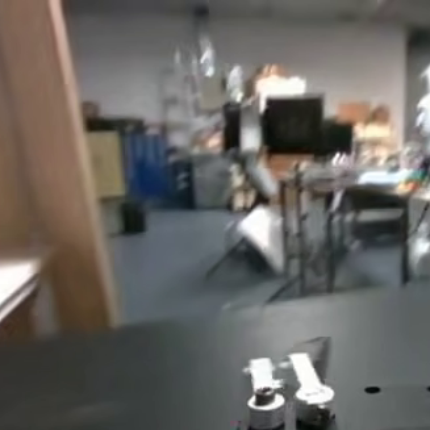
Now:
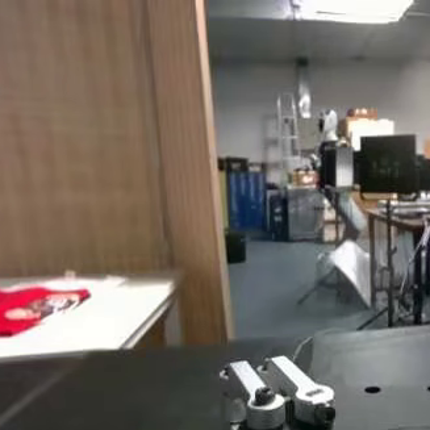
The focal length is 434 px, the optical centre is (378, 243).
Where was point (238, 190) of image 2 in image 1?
[135, 154]
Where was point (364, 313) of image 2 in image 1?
[277, 282]
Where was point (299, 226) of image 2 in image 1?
[206, 193]
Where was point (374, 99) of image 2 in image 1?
[284, 57]
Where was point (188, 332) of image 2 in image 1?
[64, 317]
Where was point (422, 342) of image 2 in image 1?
[317, 316]
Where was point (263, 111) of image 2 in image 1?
[160, 66]
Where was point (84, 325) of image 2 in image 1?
out of view
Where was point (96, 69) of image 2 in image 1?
out of view
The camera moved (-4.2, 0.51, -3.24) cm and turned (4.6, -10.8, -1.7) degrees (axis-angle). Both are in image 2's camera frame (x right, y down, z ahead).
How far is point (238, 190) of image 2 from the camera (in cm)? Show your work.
In image 1: (135, 154)
Lens distortion: small
Corrected for the turn = (135, 154) rotated by (-4.6, 10.8, 1.7) degrees = (238, 190)
Shift in x = 238 − 238 = 0 px, too small to triangulate
Depth ≈ 772.4 cm
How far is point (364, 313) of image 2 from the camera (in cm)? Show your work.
In image 1: (277, 282)
Lens distortion: small
Corrected for the turn = (277, 282) rotated by (-4.6, 10.8, 1.7) degrees = (358, 314)
Shift in x = 358 − 364 = -6 px, too small to triangulate
Depth ≈ 325.2 cm
